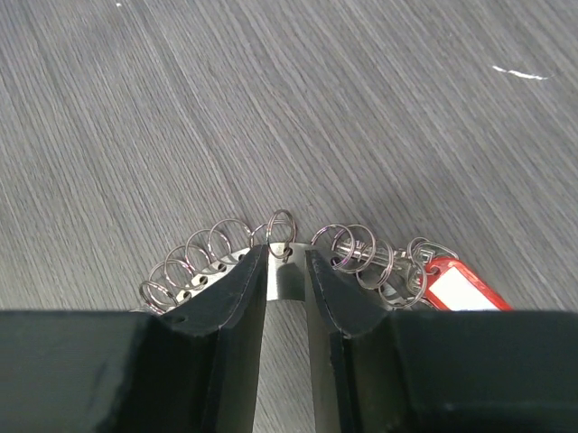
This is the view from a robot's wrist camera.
Query: How distant is the red tag @ (462, 290) from point (451, 173)?
Result: 53 mm
Query: distance from camera to point (451, 173)?
Result: 163 mm
Query: How far into the scene is the red tag @ (462, 290), counting from the camera?
Result: 153 mm
Query: Need depth of point (208, 74) from the camera.
Result: 192 mm
Query: What distance is point (252, 93) from the camera at?
Result: 186 mm
Query: How far is point (21, 158) from me, looking through this camera?
Result: 207 mm
Query: Estimate, in the real 3D scene, the distance from point (21, 158) to point (252, 93).
Result: 144 mm
Query: Say the depth of point (481, 50).
Result: 168 mm
